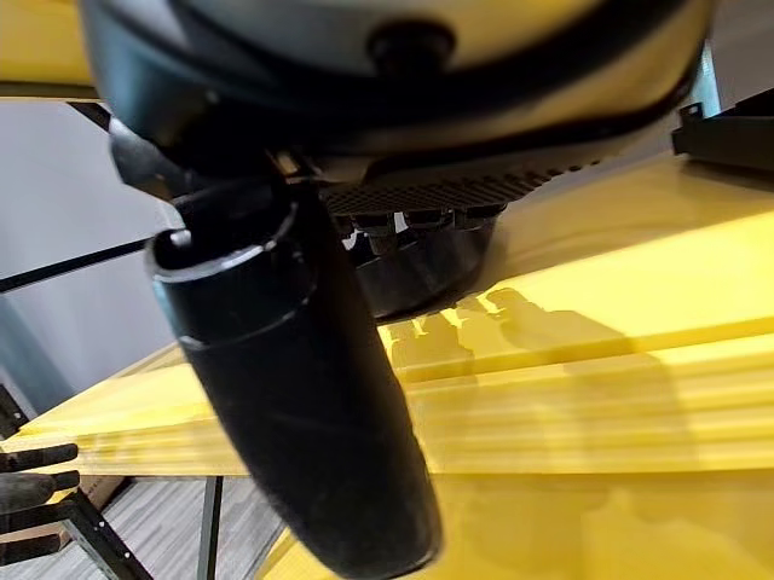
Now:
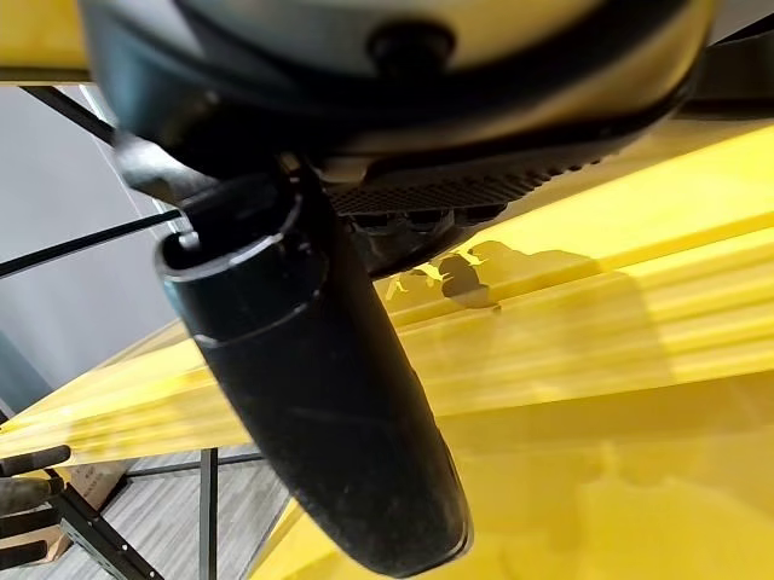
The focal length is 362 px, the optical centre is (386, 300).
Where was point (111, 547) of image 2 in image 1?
[113, 554]
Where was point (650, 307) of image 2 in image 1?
[680, 395]
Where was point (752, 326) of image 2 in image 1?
out of view
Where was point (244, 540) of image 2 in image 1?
[243, 552]
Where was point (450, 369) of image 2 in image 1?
[462, 431]
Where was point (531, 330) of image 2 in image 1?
[550, 402]
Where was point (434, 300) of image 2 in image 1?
[449, 356]
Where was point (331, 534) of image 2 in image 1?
on the gripper
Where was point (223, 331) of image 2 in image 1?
on the gripper
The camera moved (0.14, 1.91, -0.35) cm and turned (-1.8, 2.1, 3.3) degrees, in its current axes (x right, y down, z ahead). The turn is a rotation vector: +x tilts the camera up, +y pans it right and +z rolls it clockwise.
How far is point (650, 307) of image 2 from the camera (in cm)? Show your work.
Match in image 1: (680, 395)
Lens distortion: small
With the camera's turn undone = (680, 395) rotated by (1.8, -2.1, -3.3) degrees = (661, 364)
Shift in y = 364 - 307 = 57 px
Pixels from centre = 364 - 300 = 64 px
Depth = (focal length · move down - pixels from centre · move ahead) / shift = (362 · 1.91 - 64 · (-0.35)) / 57 = (691.42 - (-22.4)) / 57 = 713.82 / 57 = 12.5 cm
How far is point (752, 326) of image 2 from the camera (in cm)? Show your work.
Match in image 1: out of view, so can't triangulate
Depth ≈ 11.8 cm
